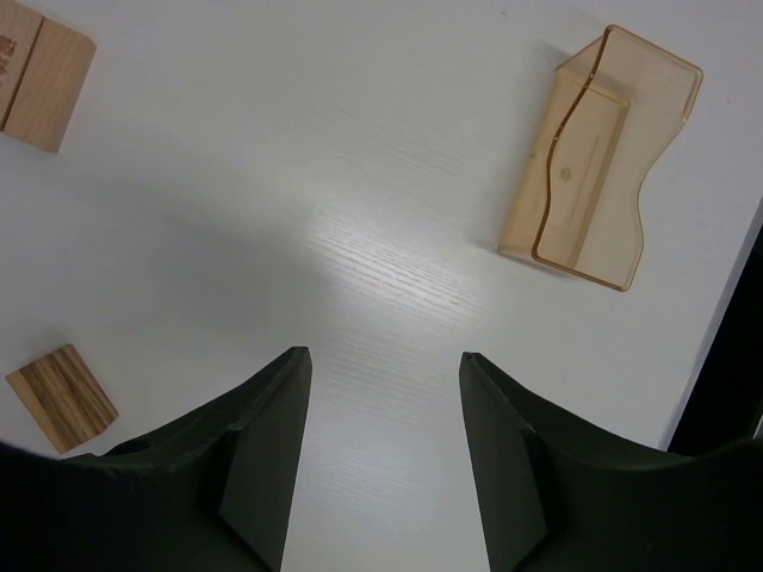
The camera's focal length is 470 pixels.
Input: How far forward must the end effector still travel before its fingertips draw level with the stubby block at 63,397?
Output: 6.2cm
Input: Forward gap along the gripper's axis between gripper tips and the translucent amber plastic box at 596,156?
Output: 24.7cm
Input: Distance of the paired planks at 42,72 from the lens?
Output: 28.2cm
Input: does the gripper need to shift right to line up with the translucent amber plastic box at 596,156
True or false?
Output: true
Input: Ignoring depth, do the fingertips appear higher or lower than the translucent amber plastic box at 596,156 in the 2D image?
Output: lower
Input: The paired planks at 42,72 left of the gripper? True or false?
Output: true
